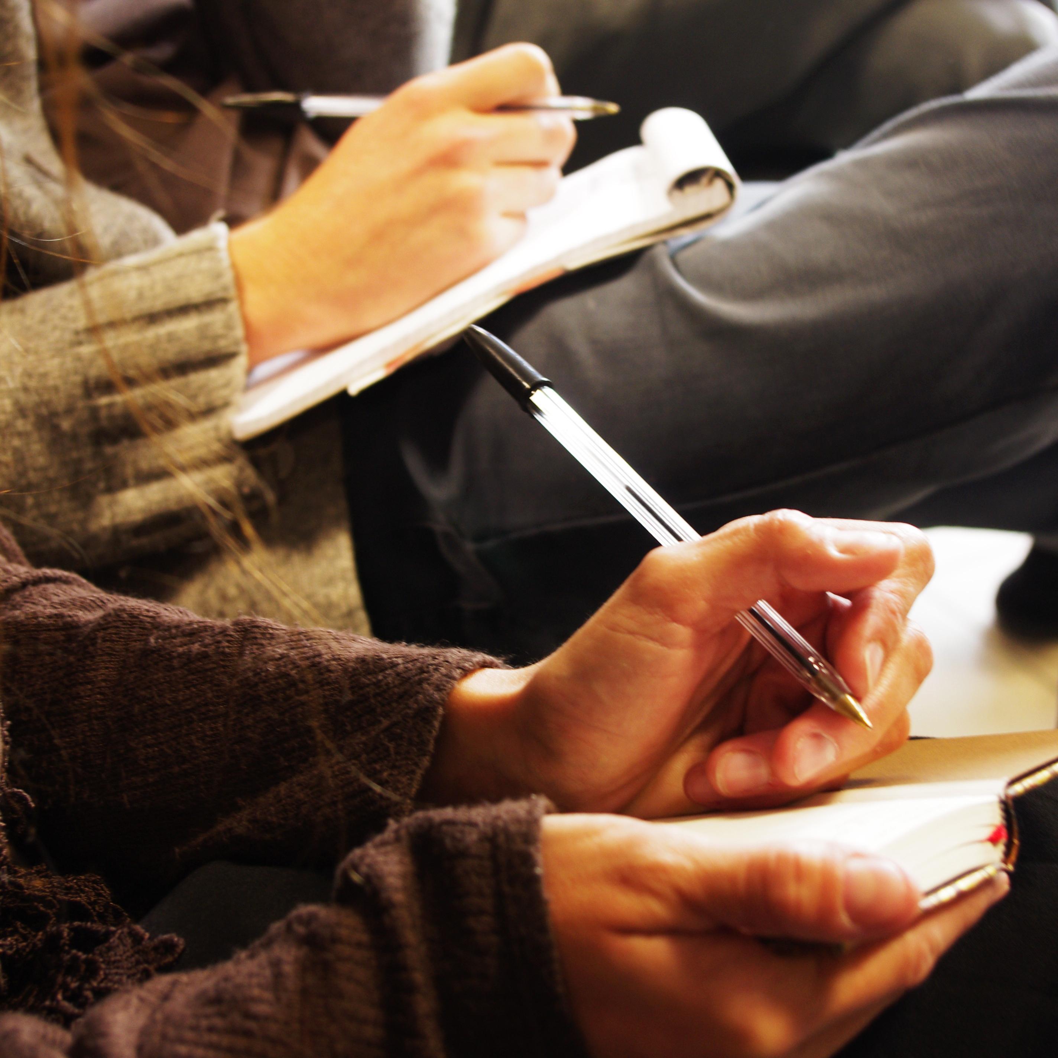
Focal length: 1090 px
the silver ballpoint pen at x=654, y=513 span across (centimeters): 0.8
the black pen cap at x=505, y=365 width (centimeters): 0.9
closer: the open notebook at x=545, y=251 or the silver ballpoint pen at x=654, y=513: silver ballpoint pen
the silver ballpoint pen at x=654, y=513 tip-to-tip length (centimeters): 14.8
